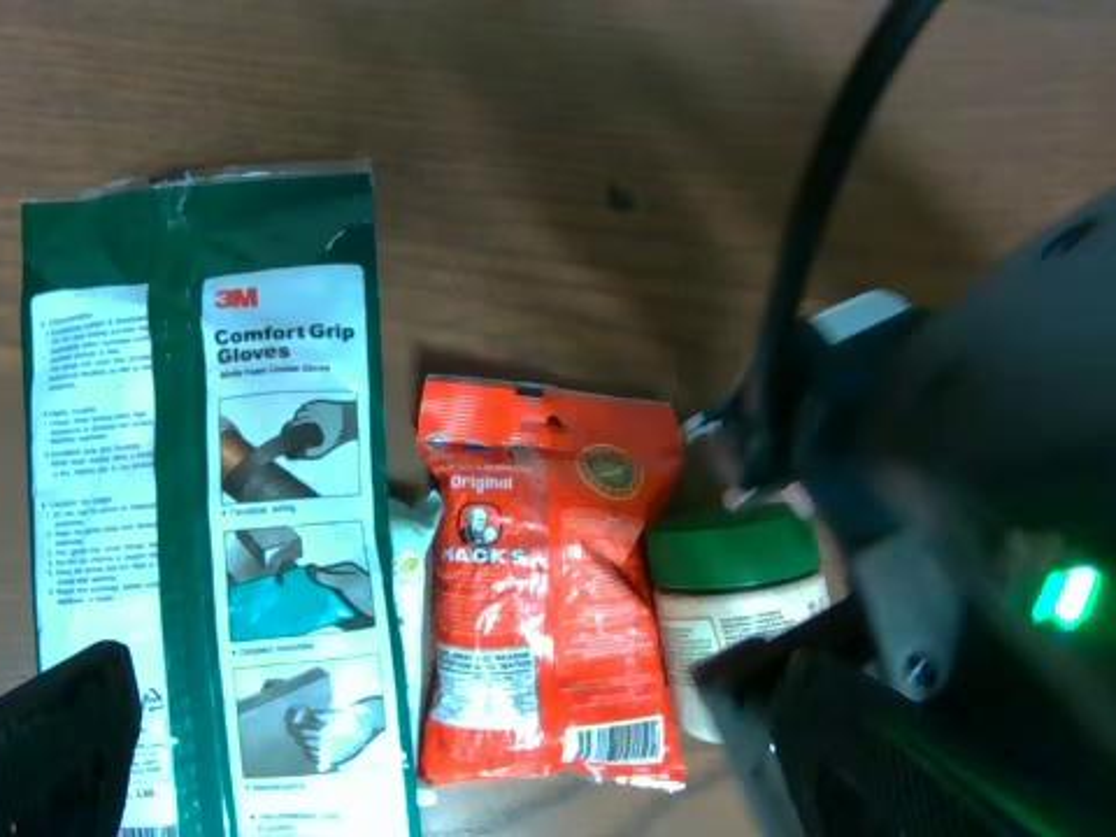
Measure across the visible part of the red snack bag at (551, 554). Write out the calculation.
True size ≈ 15.3 cm
Edge pixels: (550, 388), (553, 772)
Size in the image = √((553 - 550)² + (772 - 388)²) = 384 px
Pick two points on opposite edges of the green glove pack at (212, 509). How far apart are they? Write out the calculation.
True size ≈ 13.2 cm
Edge pixels: (31, 523), (385, 497)
Size in the image = √((385 - 31)² + (523 - 497)²) = 355 px
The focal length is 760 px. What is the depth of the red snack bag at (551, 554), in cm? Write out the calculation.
Depth = focal length · true size / size in the image = 760 · 15.3 / 384 = 30.3 cm
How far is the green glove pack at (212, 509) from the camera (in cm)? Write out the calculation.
Depth = focal length · true size / size in the image = 760 · 13.2 / 355 = 28.3 cm
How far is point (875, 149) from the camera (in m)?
0.38
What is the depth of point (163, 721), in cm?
26.3
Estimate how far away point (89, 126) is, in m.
0.31
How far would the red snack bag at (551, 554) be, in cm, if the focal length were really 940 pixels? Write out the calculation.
Depth = focal length · true size / size in the image = 940 · 15.3 / 384 = 37.5 cm
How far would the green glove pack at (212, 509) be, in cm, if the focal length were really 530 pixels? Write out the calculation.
Depth = focal length · true size / size in the image = 530 · 13.2 / 355 = 19.7 cm
